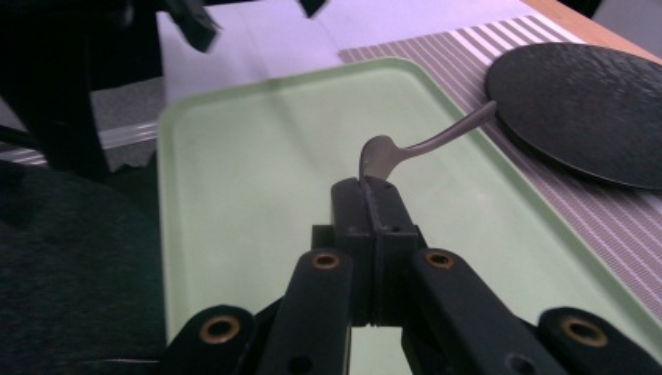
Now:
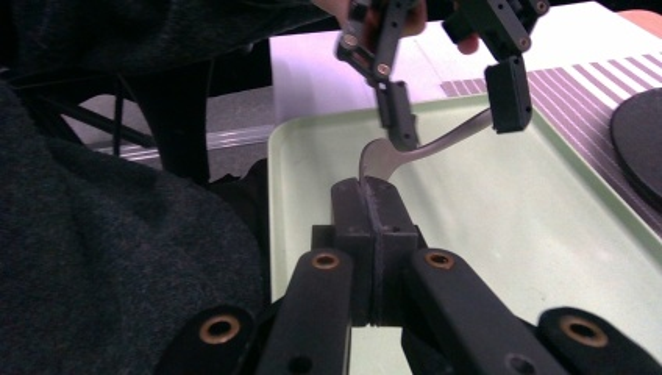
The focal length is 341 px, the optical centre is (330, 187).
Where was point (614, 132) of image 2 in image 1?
[488, 85]
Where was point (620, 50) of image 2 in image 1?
[494, 15]
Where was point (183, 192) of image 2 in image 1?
[61, 187]
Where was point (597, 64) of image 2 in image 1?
[476, 28]
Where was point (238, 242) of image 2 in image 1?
[133, 233]
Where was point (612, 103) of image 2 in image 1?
[487, 61]
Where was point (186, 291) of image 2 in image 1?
[59, 289]
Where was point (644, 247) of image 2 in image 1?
[513, 184]
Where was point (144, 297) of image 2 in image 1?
[0, 304]
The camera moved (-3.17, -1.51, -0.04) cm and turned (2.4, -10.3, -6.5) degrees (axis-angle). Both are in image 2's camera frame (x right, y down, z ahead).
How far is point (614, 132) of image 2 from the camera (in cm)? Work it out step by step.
In image 1: (488, 85)
Lens distortion: small
Corrected for the turn = (488, 85) rotated by (-2.4, 10.3, 6.5) degrees = (579, 114)
Parallax in x = 579 − 614 = -35 px
Pixels from centre = 579 − 330 = 249 px
Depth = (focal length × move right − pixels from centre × move ahead) / parallax = (341 × (-3.17) − 249 × (-0.04)) / (-35) = (-1080.97 − (-9.96)) / (-35) = -1071.01 / (-35) = 30.6 cm
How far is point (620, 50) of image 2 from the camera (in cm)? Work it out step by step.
In image 1: (494, 15)
Lens distortion: small
Corrected for the turn = (494, 15) rotated by (-2.4, 10.3, 6.5) degrees = (594, 39)
Parallax in x = 594 − 620 = -26 px
Pixels from centre = 594 − 330 = 264 px
Depth = (focal length × move right − pixels from centre × move ahead) / parallax = (341 × (-3.17) − 264 × (-0.04)) / (-26) = (-1080.97 − (-10.56)) / (-26) = -1070.41 / (-26) = 41.2 cm
